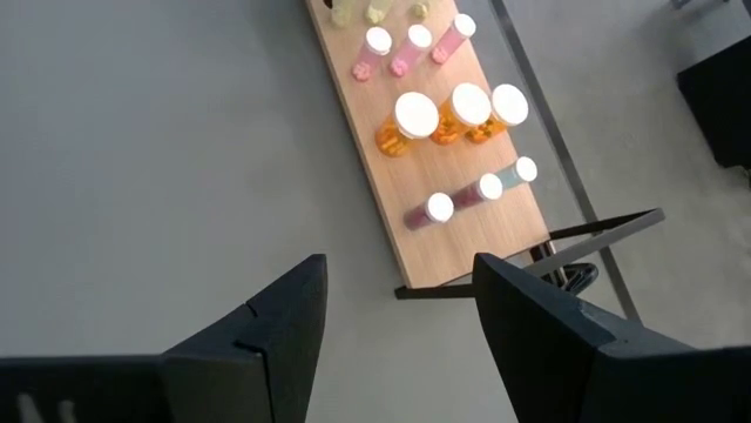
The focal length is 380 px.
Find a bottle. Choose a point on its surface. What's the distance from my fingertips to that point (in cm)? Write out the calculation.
Where the fingertips would meet: at (407, 277), depth ~ 10.9 cm
Bottle: at (465, 107), depth ~ 37.2 cm
Ahead = object depth - fingertip depth = 37.2 - 10.9 = 26.3 cm
Right of the fingertips ~ 8.2 cm
Down from the fingertips ~ -12.1 cm
Distance = sqrt(ahead**2 + right**2 + down**2) = sqrt(26.3**2 + 8.2**2 + (-12.1)**2) = 30.1 cm
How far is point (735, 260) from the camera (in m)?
1.913
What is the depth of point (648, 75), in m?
2.006
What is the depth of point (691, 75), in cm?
194.2
